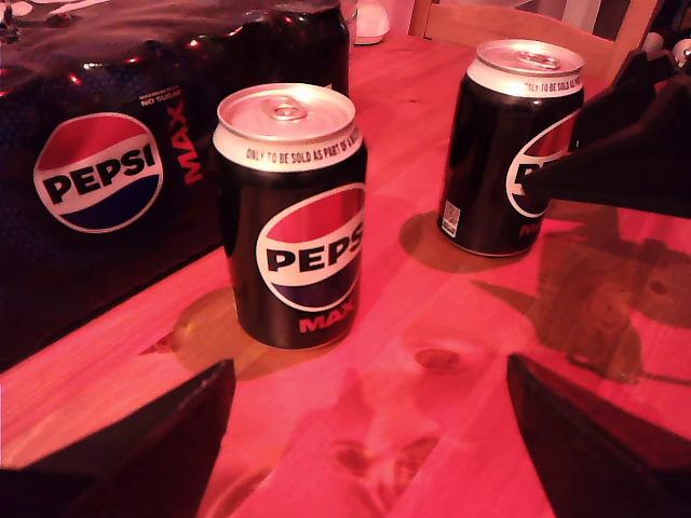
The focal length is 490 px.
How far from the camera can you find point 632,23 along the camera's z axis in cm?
59.8

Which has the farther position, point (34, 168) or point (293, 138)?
point (34, 168)

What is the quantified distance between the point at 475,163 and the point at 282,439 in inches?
7.04

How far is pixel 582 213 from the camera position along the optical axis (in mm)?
354

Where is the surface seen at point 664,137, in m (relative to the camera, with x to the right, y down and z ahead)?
(0.134, -0.055, 0.211)

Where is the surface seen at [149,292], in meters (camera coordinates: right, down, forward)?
(-0.115, 0.016, 0.277)

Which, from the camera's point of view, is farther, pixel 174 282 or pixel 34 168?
pixel 174 282

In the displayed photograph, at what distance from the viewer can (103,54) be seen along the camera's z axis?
8.86 inches

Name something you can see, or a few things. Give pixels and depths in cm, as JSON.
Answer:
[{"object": "pack", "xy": [98, 174], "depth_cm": 23.0}]

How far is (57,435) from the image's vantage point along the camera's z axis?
209 millimetres

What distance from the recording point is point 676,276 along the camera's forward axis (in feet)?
0.987

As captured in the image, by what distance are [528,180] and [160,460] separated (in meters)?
0.217

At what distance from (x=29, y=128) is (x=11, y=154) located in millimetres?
13

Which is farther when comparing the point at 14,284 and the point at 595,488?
the point at 14,284

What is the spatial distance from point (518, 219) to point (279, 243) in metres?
0.157

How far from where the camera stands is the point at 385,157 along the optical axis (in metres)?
0.413

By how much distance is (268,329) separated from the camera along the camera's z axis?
0.231 metres

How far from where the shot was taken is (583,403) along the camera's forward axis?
0.328 ft
